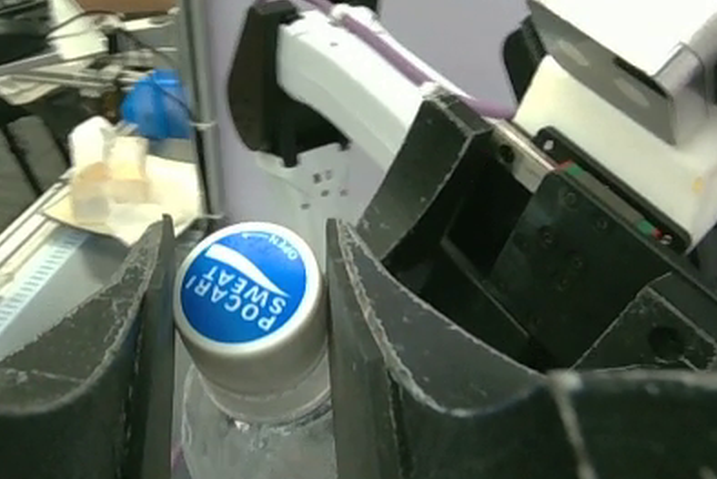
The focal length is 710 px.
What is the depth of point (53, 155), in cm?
213.3
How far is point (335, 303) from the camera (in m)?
0.103
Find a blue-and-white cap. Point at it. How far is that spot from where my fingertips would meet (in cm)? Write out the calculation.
Where the fingertips would meet: at (256, 239), depth ≈ 14.9 cm
Blue-and-white cap: at (252, 297), depth ≈ 11.7 cm
Forward = object depth - fingertip depth = 11.7 - 14.9 = -3.2 cm
Right of the fingertips ≈ 0.0 cm
Down from the fingertips ≈ 0.5 cm
Total distance = √(forward² + right² + down²) = √((-3.2)² + 0.0² + 0.5²) = 3.2 cm
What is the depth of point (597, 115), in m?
0.191
